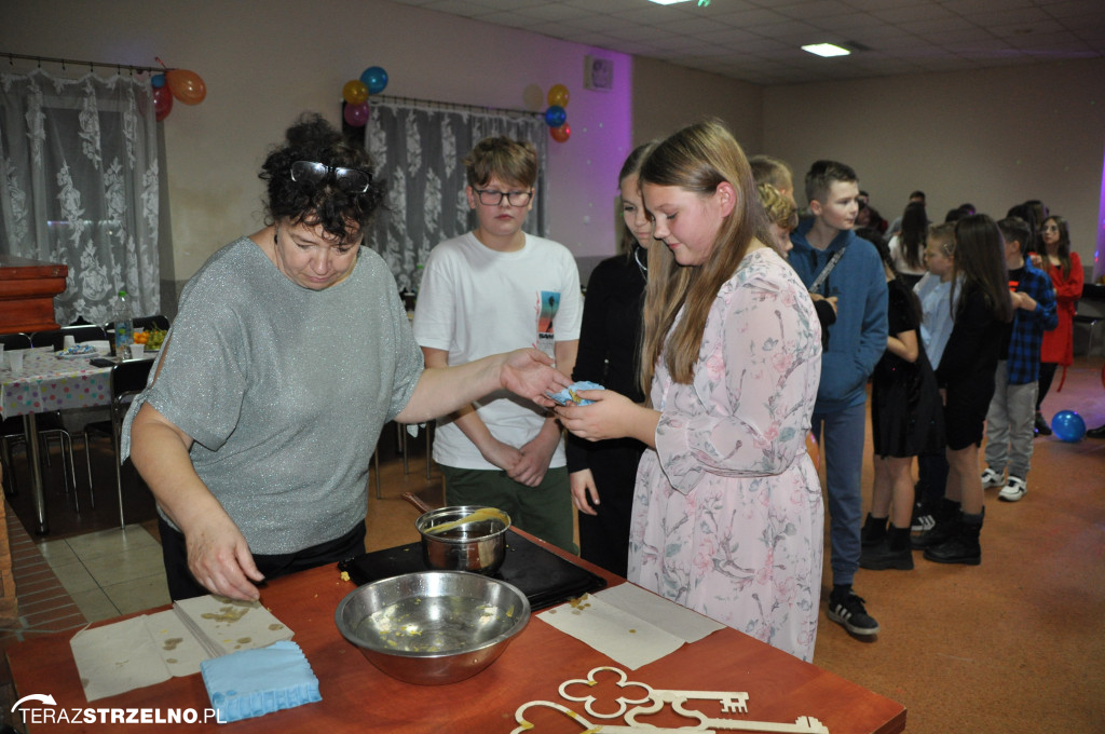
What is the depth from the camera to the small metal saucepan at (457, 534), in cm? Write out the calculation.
Edges: (406, 499), (509, 517)
Real span parallel to the image plane ≈ 17.9 cm
Span in the image = √((509 − 406)² + (517 − 499)²) = 105 px
Focal length ≈ 810 px
Distance = focal length × real span ÷ span in the image = 810 × 17.9 ÷ 105 = 138.1 cm
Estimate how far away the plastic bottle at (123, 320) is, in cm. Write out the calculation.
Edges: (122, 288), (124, 359)
Real span parallel to the image plane ≈ 36.3 cm
Span in the image = √((124 − 122)² + (359 − 288)²) = 71 px
Distance = focal length × real span ÷ span in the image = 810 × 36.3 ÷ 71 = 414.1 cm
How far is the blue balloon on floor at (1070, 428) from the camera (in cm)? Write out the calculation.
Edges: (1051, 426), (1086, 426)
Real span parallel to the image plane ≈ 23.4 cm
Span in the image = 1086 − 1051 = 35 px
Distance = focal length × real span ÷ span in the image = 810 × 23.4 ÷ 35 = 541.5 cm
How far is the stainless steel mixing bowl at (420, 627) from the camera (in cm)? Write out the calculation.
Edges: (334, 620), (529, 620)
Real span parallel to the image plane ≈ 28.9 cm
Span in the image = 529 − 334 = 195 px
Distance = focal length × real span ÷ span in the image = 810 × 28.9 ÷ 195 = 120.0 cm
